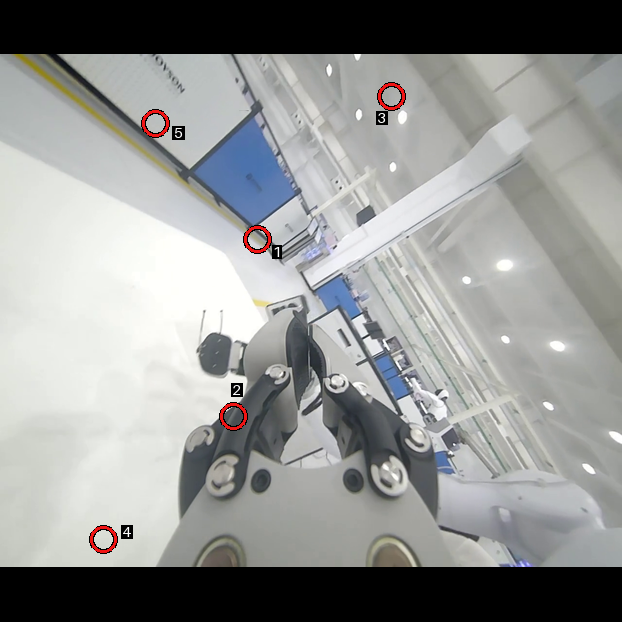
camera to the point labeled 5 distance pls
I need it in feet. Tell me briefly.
Close to 4.4 feet.
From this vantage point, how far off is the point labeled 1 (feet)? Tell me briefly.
Looks like 8.6 feet.
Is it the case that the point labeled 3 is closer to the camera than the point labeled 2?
no
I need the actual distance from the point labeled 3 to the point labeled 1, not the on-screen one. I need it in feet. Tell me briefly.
Looks like 9.3 feet.
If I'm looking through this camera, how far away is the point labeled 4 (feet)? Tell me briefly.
0.7 feet or so.
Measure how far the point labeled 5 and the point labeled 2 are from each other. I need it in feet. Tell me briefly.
6.5 feet or so.
